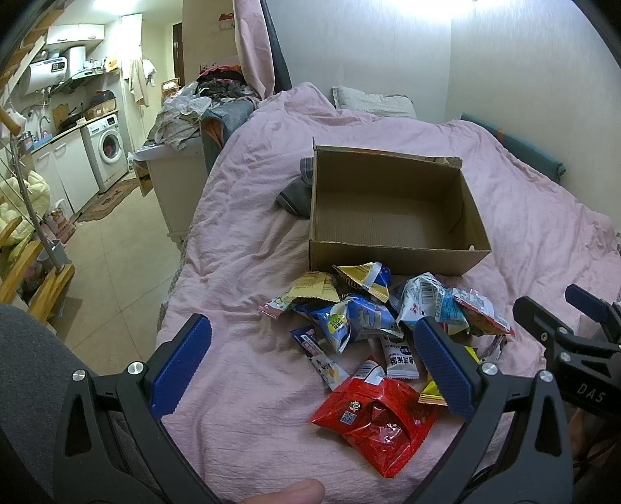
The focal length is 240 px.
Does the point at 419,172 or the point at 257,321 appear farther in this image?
the point at 419,172

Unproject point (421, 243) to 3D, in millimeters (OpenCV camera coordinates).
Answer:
(204, -11, 412)

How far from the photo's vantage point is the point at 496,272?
365 millimetres

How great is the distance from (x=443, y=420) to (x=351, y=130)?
3.657 feet

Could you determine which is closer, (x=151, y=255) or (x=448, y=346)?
(x=448, y=346)

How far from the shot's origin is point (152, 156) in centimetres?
74.1

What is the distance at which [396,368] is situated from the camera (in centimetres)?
22.9

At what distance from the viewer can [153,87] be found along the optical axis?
2052 millimetres

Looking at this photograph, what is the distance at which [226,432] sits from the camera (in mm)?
174

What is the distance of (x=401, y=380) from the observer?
0.23 m

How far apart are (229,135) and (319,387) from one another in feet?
2.00

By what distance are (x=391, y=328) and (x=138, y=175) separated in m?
1.14

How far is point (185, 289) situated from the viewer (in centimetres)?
31.5

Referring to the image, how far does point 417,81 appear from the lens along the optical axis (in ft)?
4.71

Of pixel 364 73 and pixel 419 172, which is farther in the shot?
pixel 364 73

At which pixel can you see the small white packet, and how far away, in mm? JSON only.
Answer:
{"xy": [399, 358], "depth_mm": 235}

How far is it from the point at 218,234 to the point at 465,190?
18.49 inches

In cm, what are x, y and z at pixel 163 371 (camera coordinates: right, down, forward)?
(-5.0, 4.2, 6.2)
